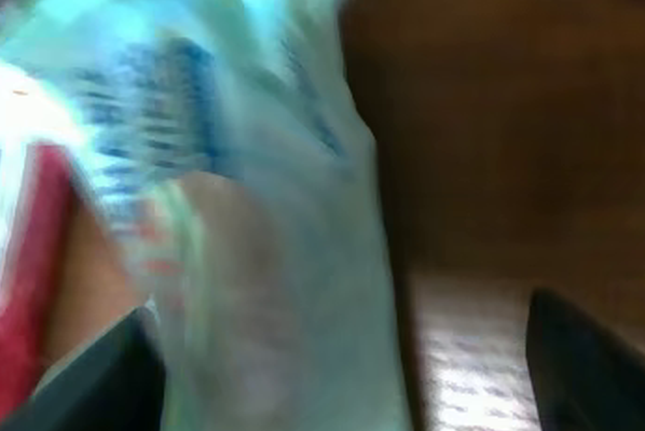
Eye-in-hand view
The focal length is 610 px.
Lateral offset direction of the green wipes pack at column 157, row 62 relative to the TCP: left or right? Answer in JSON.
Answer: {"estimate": "left"}
